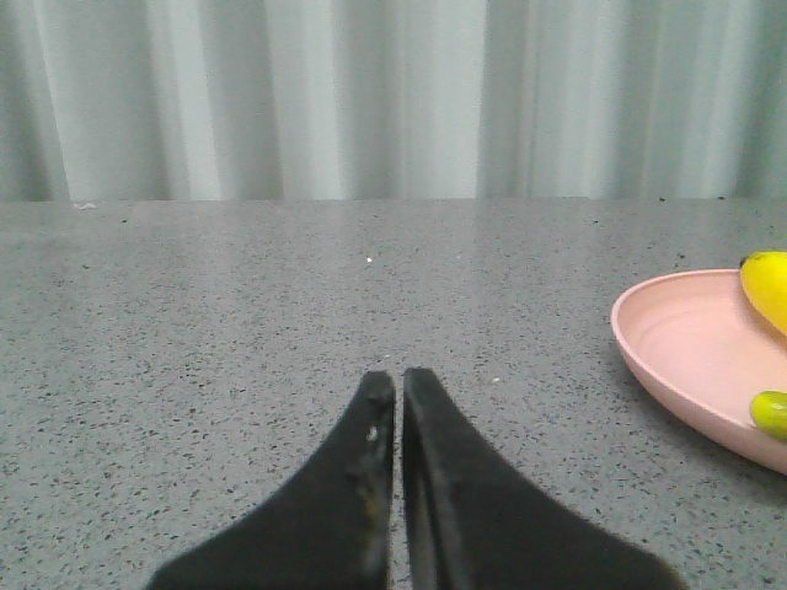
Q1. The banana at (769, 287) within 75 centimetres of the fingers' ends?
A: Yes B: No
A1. A: Yes

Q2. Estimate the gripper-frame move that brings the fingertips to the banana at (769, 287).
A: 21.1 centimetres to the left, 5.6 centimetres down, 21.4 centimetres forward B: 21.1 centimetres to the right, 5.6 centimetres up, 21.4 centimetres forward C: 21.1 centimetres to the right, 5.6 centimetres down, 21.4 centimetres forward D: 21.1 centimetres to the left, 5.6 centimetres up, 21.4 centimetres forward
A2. C: 21.1 centimetres to the right, 5.6 centimetres down, 21.4 centimetres forward

